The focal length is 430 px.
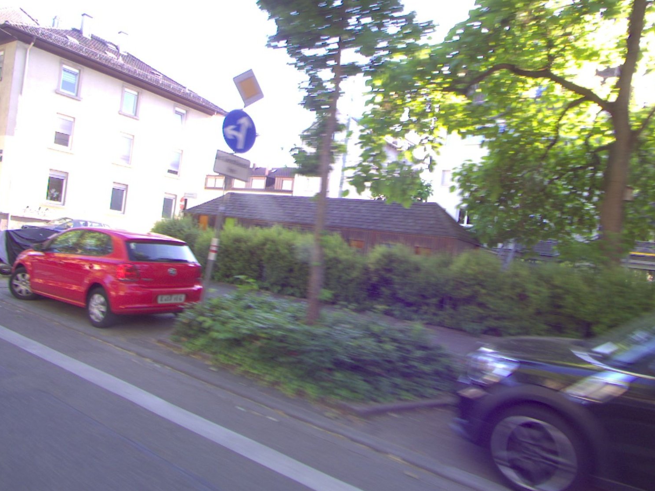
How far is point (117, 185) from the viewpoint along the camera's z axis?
90.8ft

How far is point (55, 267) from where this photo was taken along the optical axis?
24.2ft

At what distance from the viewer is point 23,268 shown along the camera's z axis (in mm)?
8248

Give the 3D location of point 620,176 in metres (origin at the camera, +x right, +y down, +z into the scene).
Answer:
(5.90, -1.33, 8.35)

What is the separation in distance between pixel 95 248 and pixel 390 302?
574cm

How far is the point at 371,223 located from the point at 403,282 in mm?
3017

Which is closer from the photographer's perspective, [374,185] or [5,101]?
[374,185]

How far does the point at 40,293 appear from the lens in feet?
25.0

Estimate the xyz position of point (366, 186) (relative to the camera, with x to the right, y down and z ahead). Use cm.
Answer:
(79, -113, 867)

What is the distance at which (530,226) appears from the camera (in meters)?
13.9

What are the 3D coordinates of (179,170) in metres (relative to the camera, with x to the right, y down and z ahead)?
(-10.06, -4.93, 30.63)

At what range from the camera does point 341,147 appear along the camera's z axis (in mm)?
5970

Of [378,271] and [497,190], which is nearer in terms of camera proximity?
[378,271]

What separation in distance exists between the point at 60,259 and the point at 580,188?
518 inches

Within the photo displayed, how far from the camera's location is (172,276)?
696 cm

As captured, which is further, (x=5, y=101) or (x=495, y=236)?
(x=5, y=101)

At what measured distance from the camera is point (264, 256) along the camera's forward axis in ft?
37.7

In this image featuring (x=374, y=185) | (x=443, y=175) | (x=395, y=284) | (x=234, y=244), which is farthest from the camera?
(x=443, y=175)

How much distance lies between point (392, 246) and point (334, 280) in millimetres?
1588

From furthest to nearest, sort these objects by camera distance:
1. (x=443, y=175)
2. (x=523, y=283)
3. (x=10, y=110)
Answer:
(x=443, y=175) → (x=10, y=110) → (x=523, y=283)

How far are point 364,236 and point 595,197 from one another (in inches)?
273

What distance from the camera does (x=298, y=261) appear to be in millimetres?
10822

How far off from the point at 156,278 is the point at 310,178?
9.47ft
